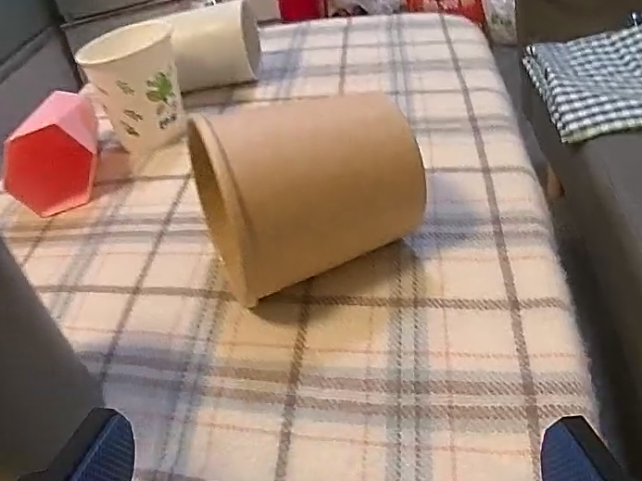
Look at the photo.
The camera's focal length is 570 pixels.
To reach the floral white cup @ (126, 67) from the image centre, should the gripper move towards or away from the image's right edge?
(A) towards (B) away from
B

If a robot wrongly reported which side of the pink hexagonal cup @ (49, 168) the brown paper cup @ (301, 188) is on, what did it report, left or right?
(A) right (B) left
B

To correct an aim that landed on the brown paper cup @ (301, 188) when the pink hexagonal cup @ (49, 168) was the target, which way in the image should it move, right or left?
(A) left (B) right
A

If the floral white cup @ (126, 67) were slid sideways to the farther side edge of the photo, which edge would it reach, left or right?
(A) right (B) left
A

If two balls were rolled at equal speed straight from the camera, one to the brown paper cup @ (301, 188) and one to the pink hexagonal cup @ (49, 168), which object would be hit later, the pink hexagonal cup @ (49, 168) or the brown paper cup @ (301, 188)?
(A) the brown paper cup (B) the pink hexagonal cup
B

